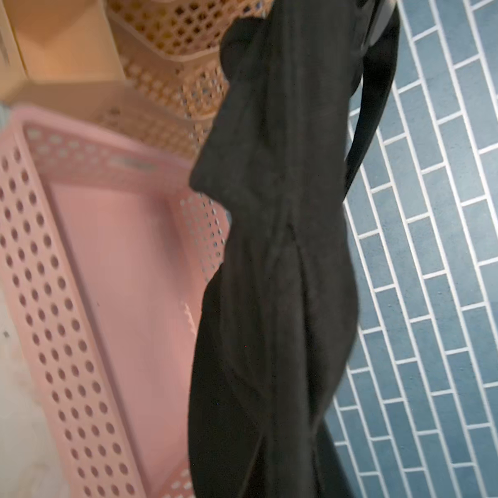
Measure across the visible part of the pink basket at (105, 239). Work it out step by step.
Actual size ≈ 36.2 cm
Edge pixels: (70, 118), (185, 468)
Apparent size = sqrt((185 - 70)^2 + (468 - 118)^2) = 368 px
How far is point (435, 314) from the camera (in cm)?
47.5
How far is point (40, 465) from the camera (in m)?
0.215
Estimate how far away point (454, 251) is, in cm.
45.5
